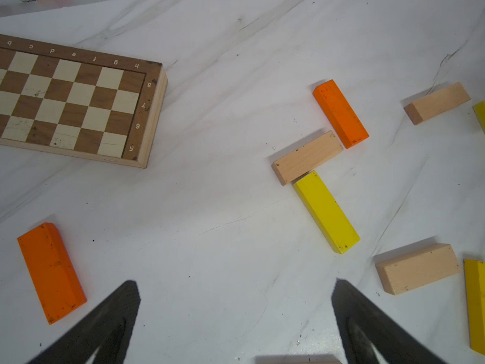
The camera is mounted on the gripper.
Relative to my gripper, is the chequered board at pixel (38,99) on the left or the right? -> left
Advance the TCP 8 cm along its approach direction: would it remain short of the chequered board at pixel (38,99)? -> Yes
Please identify which of the yellow plank at pixel (341,235) and the orange block at pixel (60,293) is closest to the gripper fingertips. -> yellow plank
Measure how far the chequered board at pixel (38,99) sits above or below the gripper's centerline in the wrist view. Answer in centimetres. Use signs: + is up. -> 5.8
